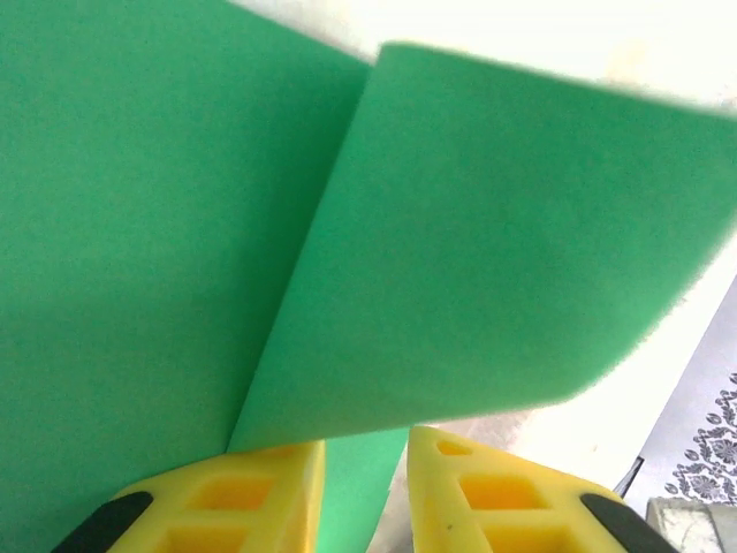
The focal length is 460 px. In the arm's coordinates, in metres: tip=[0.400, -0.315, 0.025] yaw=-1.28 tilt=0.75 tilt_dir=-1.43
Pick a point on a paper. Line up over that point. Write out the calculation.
Paper: at (138, 229)
Where the gripper would land: (349, 431)
Gap right in the image ≈ -0.029 m
Gap up in the image ≈ 0.057 m
Image right, in the arm's axes = (cos(yaw), sin(yaw)) = (cos(-1.28), sin(-1.28)) = (0.287, -0.958)
Image up, in the arm's axes = (-sin(yaw), cos(yaw)) = (0.958, 0.287)
Move = gap right × image right + gap up × image up = -0.029 × (0.287, -0.958) + 0.057 × (0.958, 0.287) = (0.046, 0.044) m
Target = tip + move = (0.400, -0.315) + (0.046, 0.044) = (0.446, -0.271) m
Length of the move = √(0.046² + 0.044²) = 0.064 m
Lined up before moving (within 0.02 m)? 0.064 ≥ 0.02, so no
